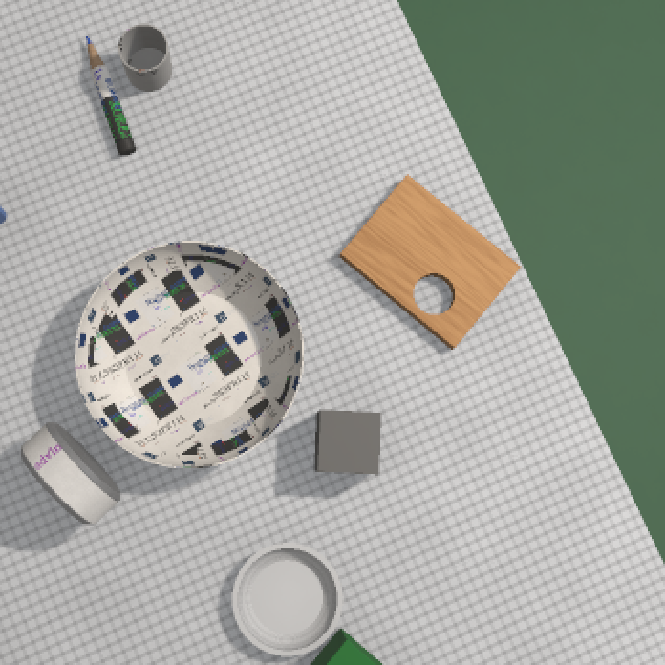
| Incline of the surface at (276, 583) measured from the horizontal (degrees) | 0 |
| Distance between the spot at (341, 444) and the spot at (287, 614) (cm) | 15.2 |
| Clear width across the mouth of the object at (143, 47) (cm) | 3.9 |
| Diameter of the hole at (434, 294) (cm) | 3.5 |
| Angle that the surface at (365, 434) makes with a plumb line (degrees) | 90 |
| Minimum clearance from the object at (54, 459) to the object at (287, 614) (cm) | 11.4 |
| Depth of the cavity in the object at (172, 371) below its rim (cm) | 4.8 |
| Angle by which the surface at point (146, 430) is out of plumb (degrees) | 47 |
